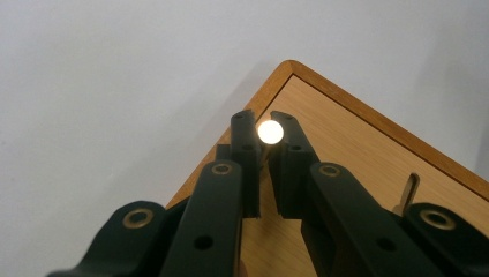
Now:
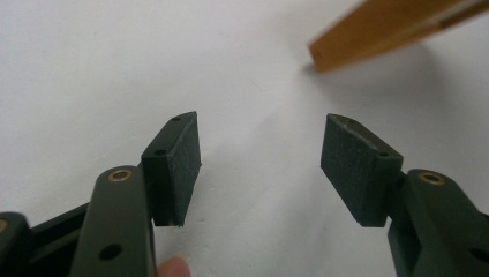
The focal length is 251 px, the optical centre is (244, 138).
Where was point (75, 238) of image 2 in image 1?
on the gripper
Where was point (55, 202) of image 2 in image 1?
out of view
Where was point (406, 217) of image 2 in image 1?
on the gripper
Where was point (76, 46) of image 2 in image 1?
out of view
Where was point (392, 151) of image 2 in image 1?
on the gripper
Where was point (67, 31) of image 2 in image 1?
out of view
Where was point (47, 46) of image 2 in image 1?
out of view
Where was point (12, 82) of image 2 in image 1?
out of view
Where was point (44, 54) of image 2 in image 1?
out of view
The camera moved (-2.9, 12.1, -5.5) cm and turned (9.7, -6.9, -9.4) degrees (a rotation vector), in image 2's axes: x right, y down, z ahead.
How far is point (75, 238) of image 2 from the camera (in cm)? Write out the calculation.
Match in image 1: it moves with the camera, so can't triangulate
Estimated depth ~ 6.1 cm
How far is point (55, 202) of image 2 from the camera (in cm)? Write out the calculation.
Match in image 1: out of view, so can't triangulate
Estimated depth ~ 10.8 cm
